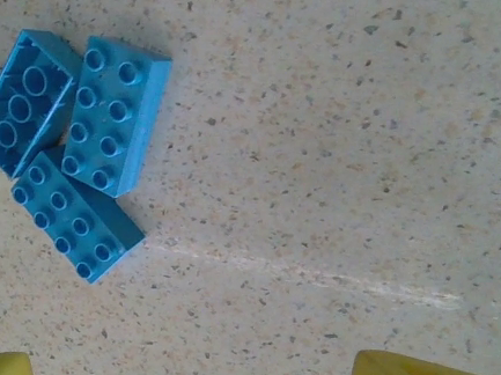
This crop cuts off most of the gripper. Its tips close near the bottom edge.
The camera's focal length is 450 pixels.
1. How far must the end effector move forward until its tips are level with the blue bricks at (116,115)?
around 4.7 inches
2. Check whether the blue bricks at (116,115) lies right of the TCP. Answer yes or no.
no
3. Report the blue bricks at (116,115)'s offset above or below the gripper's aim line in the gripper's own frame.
up: 0.9 inches
